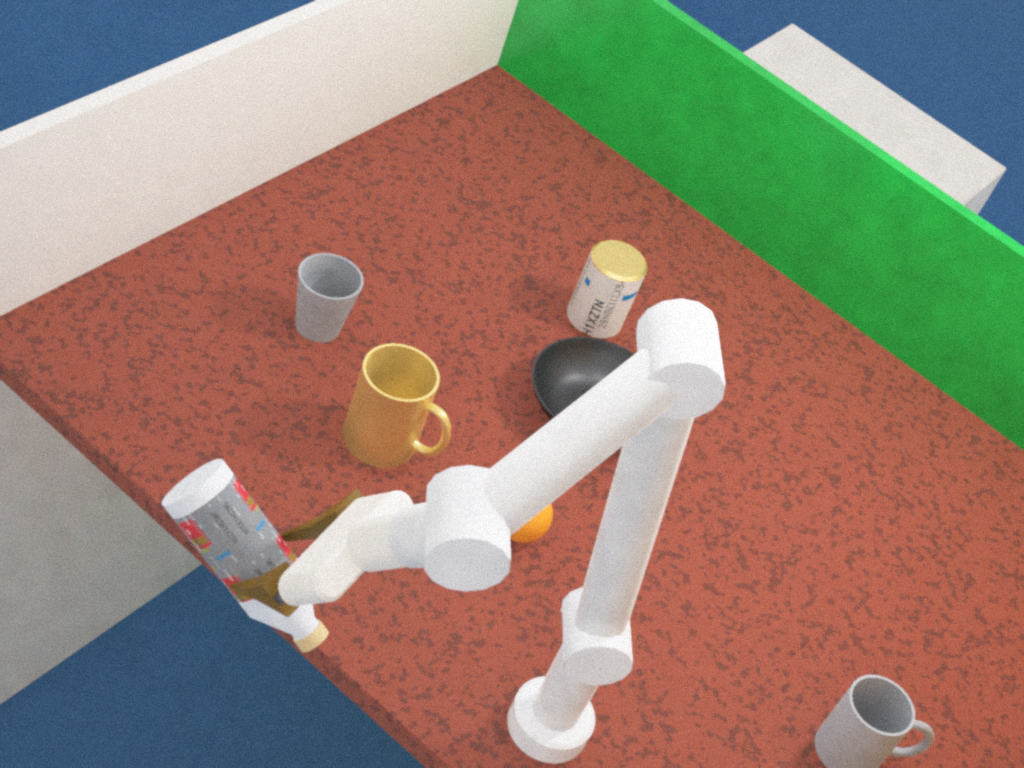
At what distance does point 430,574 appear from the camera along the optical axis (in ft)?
4.072

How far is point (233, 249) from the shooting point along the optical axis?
2.051 meters

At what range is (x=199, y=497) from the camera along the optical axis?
144.1 centimetres

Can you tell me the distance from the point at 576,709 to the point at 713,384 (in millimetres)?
480

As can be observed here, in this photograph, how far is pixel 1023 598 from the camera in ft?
6.612

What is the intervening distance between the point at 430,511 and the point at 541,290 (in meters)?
0.939

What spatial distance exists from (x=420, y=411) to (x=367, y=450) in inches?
3.28

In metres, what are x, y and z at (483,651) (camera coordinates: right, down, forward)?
(-0.030, 0.280, 1.742)

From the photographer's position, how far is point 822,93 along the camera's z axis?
11.400ft

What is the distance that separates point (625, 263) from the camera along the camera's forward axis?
2066 millimetres

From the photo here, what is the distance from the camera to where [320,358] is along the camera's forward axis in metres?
1.966

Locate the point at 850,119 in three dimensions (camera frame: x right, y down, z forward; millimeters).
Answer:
(699, -546, 3436)

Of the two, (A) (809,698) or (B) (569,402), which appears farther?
(B) (569,402)

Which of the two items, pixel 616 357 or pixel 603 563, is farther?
pixel 616 357

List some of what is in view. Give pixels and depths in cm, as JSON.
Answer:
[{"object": "can", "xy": [606, 289], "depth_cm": 206.0}]

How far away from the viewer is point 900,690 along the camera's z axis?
1743 millimetres

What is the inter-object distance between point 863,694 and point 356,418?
2.048 ft
